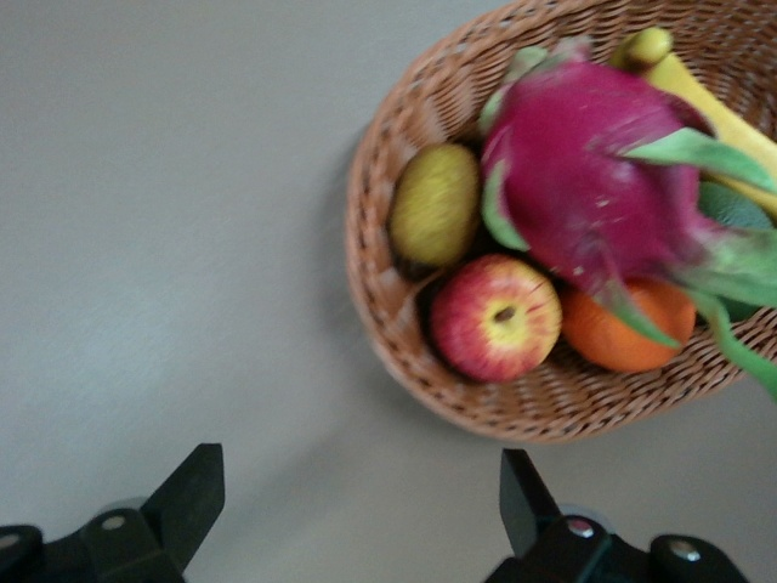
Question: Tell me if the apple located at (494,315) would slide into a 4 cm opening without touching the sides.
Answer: No.

